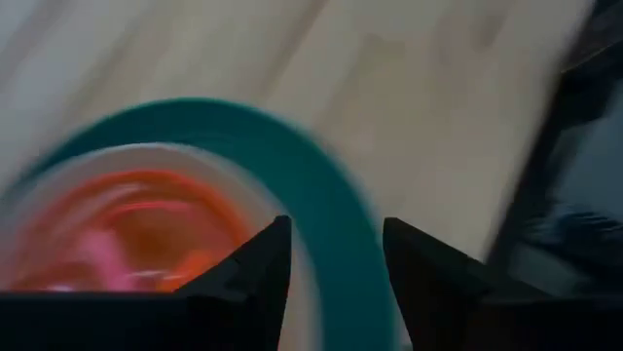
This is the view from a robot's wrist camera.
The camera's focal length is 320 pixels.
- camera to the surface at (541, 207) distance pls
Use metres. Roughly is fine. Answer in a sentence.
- The range from the camera to the surface at (541, 207) is 0.22 metres.
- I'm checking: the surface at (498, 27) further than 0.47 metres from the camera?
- no
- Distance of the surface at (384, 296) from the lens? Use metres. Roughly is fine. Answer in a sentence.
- Looking through the camera, the surface at (384, 296) is about 0.18 metres away.
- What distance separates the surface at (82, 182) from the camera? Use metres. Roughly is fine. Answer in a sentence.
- Measured from the camera, the surface at (82, 182) is 0.19 metres away.
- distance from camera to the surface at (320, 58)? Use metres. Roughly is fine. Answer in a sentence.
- The z-distance from the camera to the surface at (320, 58) is 0.24 metres.
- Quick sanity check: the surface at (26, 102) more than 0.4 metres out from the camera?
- no
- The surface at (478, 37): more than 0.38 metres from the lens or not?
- no
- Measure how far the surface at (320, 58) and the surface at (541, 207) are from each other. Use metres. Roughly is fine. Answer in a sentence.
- The surface at (320, 58) and the surface at (541, 207) are 0.19 metres apart.
